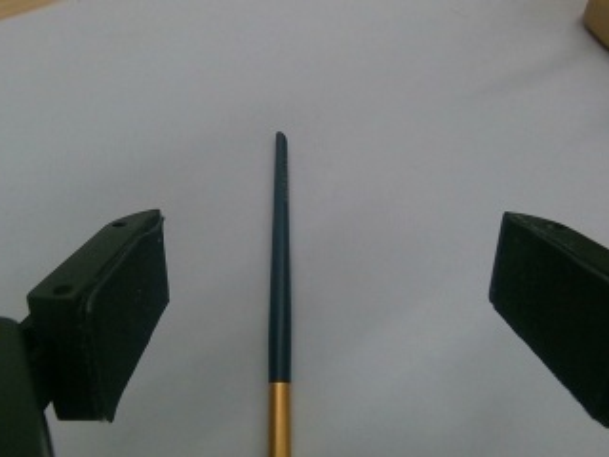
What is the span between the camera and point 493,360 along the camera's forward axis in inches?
6.15

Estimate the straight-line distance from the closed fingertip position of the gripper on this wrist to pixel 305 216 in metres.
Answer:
0.067

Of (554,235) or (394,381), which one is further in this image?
(394,381)

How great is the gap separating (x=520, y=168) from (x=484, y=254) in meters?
0.052

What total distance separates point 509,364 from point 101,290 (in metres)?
0.147

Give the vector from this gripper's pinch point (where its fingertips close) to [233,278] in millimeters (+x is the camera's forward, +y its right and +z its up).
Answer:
(50, -33, -18)

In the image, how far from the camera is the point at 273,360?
5.65 inches

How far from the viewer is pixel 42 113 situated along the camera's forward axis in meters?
0.192

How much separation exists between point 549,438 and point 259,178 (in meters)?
0.147

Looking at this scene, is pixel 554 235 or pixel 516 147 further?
pixel 516 147

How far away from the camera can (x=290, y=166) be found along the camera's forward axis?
7.44 inches

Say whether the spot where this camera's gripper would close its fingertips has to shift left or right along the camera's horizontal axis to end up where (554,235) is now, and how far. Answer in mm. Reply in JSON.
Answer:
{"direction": "right", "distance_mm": 45}

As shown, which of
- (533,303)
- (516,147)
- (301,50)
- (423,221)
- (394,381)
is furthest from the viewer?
(301,50)

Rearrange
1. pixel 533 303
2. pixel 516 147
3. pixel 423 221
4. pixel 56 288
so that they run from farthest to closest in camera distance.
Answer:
pixel 516 147 > pixel 423 221 > pixel 533 303 > pixel 56 288

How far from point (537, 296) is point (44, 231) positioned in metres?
0.174

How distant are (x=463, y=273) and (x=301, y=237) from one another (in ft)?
0.223

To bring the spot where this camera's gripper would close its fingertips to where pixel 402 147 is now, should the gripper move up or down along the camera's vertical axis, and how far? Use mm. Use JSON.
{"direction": "up", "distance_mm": 41}

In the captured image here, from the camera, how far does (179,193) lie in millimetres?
178

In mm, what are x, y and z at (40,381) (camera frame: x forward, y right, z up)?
(63, -42, -24)

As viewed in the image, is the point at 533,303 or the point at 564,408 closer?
the point at 533,303

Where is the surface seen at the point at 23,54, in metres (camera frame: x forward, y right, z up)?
(0.208, -0.147, 0.091)

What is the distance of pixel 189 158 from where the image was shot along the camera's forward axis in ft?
0.613

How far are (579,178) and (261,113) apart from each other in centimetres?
15.4

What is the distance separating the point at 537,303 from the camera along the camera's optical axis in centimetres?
8.6

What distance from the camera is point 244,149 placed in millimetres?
191

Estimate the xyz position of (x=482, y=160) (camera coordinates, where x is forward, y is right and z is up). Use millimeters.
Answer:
(200, 84, 32)

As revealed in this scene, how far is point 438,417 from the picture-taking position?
145 mm
